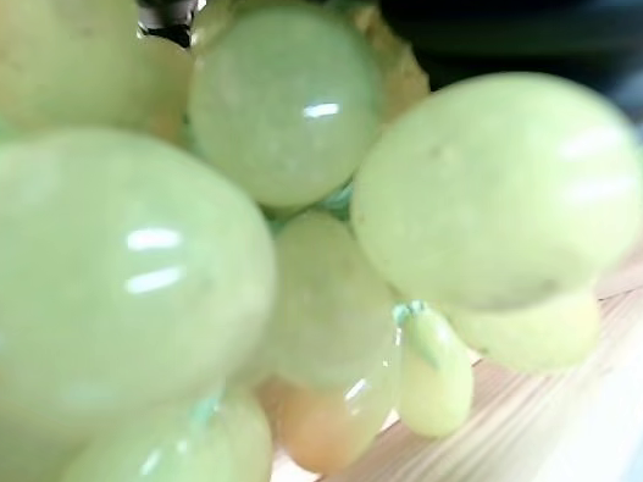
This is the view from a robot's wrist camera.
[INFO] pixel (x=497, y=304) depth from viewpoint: 5.9 centimetres
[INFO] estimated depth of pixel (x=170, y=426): 5.8 centimetres
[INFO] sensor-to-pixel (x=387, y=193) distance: 6.1 centimetres
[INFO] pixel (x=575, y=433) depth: 7.5 centimetres
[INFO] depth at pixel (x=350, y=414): 7.6 centimetres
